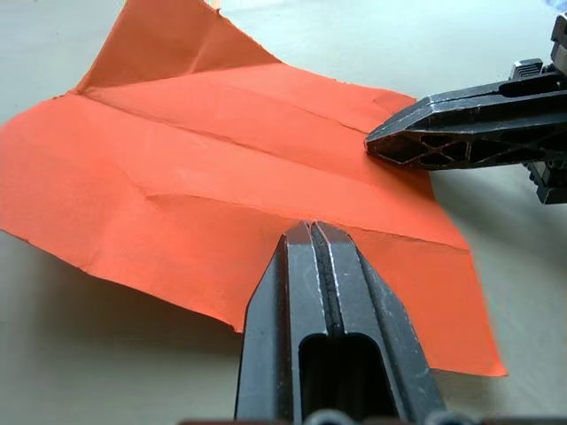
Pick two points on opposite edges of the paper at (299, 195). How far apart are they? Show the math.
True size ≈ 14.8 cm
Endpoints: (48, 100), (470, 260)
Size in pixels = √((470 − 48)² + (260 − 100)²) = 451 px
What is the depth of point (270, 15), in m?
0.227
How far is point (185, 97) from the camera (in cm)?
13.9
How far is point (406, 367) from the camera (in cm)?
5.6
